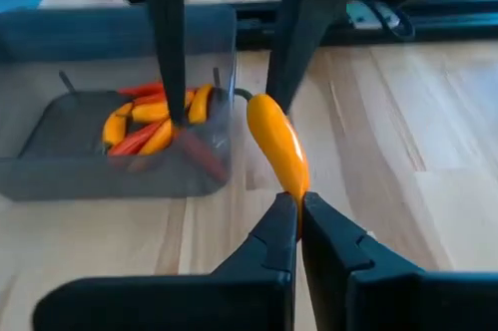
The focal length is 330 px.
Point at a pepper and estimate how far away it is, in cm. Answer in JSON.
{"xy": [271, 130], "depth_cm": 11.5}
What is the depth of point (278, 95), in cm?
13.2
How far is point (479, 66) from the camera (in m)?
0.339
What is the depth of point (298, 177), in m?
0.109
